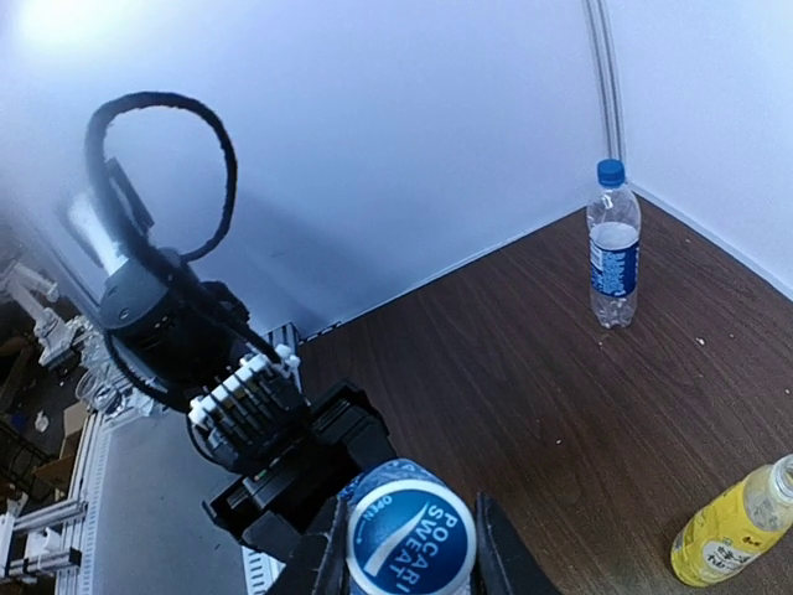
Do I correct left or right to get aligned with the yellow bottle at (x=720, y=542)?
Right
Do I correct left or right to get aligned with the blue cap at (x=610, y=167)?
Right
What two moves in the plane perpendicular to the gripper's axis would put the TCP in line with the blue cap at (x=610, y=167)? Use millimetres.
Right 212 millimetres, up 53 millimetres
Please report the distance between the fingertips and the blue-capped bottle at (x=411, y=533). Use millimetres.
About 15 millimetres
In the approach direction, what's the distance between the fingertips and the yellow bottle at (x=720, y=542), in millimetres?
About 53 millimetres
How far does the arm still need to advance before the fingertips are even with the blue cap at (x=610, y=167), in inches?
About 13.5 inches
